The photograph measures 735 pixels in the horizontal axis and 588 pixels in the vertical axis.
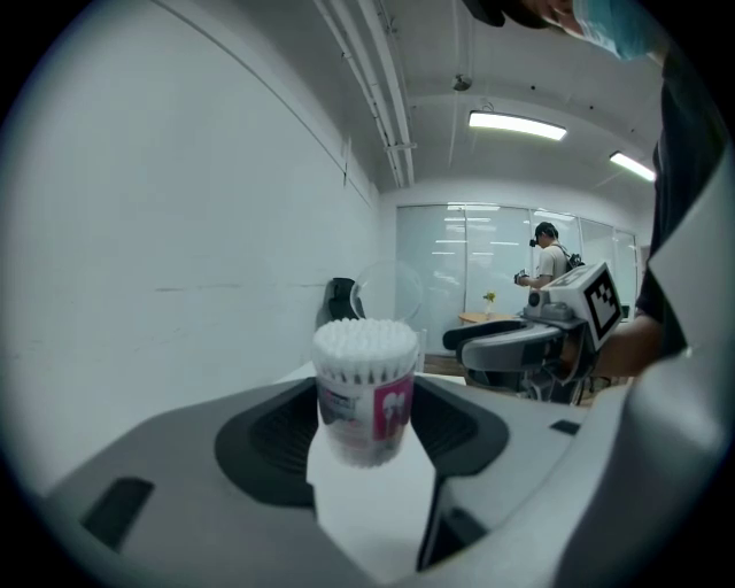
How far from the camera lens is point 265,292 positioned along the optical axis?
0.753m

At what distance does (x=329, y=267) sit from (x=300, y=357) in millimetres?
686

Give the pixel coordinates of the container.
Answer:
[364, 385]

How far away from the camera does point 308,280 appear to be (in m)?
1.065

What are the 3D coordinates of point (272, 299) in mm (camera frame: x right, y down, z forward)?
(-464, 25, 796)

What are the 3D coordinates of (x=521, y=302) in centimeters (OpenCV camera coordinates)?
(239.6, 13.0, 214.2)

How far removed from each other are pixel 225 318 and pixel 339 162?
1523 mm

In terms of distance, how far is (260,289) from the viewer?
0.720 meters

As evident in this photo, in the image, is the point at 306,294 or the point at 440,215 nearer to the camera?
the point at 306,294

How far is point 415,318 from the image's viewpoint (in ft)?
8.696

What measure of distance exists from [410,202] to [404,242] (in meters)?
0.670

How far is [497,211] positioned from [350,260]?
245.0cm

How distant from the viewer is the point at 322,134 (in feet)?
3.395

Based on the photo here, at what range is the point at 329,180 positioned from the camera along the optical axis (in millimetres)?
1202

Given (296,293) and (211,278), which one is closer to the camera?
(211,278)

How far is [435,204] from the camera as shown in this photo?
244.5 centimetres

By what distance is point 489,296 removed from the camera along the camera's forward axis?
195.5 cm

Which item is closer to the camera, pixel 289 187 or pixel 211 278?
pixel 211 278
